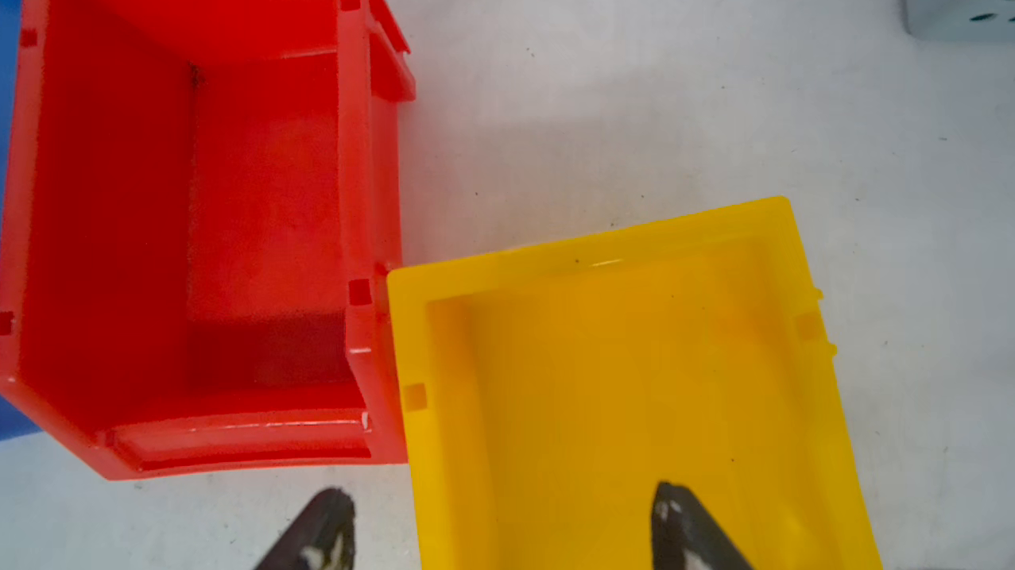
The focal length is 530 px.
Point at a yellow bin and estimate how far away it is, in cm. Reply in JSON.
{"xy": [616, 361], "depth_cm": 21.9}
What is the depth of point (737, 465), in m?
0.207
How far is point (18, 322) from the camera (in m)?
0.164
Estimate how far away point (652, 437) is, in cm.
21.3
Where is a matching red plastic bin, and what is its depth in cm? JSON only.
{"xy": [203, 245], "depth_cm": 24.1}
